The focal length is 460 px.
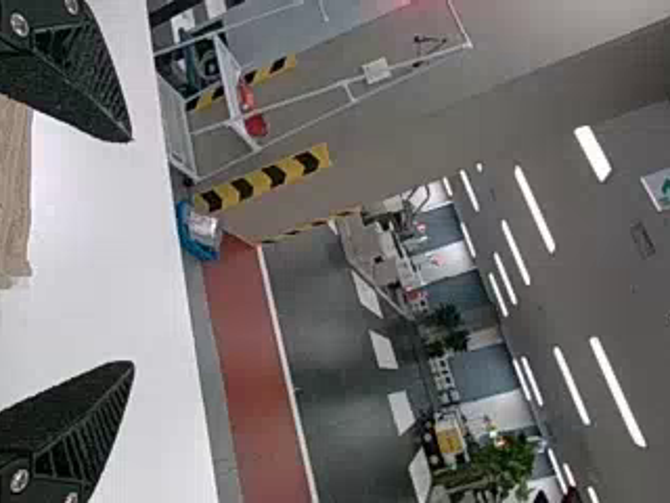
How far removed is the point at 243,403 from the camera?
2.375m

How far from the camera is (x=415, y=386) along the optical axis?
9.649 m

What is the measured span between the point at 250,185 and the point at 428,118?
3.212ft

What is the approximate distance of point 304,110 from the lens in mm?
2429

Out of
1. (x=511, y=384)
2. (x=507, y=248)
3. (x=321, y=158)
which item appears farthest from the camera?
(x=511, y=384)

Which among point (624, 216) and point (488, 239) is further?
point (488, 239)

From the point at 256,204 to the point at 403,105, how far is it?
96.9 centimetres

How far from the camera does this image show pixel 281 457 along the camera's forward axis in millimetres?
2611

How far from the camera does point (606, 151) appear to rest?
12.356 feet

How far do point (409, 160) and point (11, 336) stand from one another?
2.438 metres

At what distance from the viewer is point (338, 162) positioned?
2414 mm

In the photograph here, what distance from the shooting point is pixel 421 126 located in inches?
90.66

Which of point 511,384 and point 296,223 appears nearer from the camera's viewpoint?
point 296,223

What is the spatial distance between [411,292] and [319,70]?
11463 millimetres

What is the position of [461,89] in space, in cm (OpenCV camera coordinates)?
(60.6, -78.1, 221.1)

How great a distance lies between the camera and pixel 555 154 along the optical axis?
16.163ft

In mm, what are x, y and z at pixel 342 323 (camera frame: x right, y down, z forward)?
(78, 832, 5259)

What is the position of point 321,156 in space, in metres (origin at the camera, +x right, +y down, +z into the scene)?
(-0.073, -0.492, 2.349)

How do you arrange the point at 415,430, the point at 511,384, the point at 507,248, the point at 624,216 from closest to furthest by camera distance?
the point at 624,216, the point at 415,430, the point at 507,248, the point at 511,384

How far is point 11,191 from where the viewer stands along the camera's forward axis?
1.070 feet

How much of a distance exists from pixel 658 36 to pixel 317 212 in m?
1.916

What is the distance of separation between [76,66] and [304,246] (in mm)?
4649

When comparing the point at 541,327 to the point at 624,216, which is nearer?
the point at 624,216
